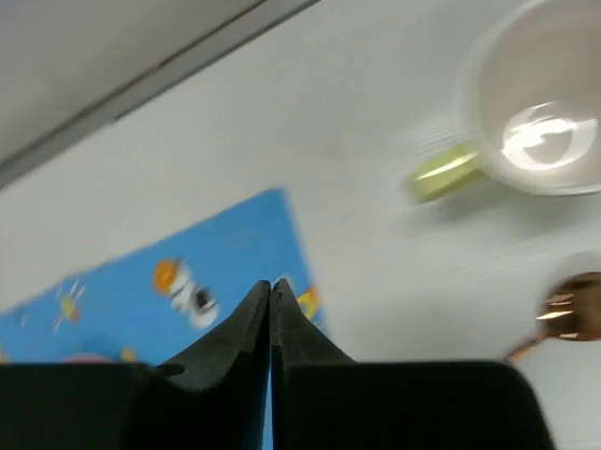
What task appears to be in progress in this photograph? A gripper appears to be moving above a tabletop, possibly to handle the items on it, although the exact task is unclear.
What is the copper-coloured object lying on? The copper-coloured object is lying on the white surface.
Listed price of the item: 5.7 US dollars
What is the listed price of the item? The listed price of the item is 5.7 US dollars.
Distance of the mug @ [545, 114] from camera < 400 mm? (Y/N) Y
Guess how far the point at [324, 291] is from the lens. approximately 339 mm
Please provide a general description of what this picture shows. The picture is a blurry view past a dark gripper of a white surface holding a blue mat with colourful cartoon-like designs, a white round vessel with a yellow-green protrusion, and a shiny copper-coloured object.
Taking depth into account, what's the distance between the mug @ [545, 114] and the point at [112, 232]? approximately 394 mm
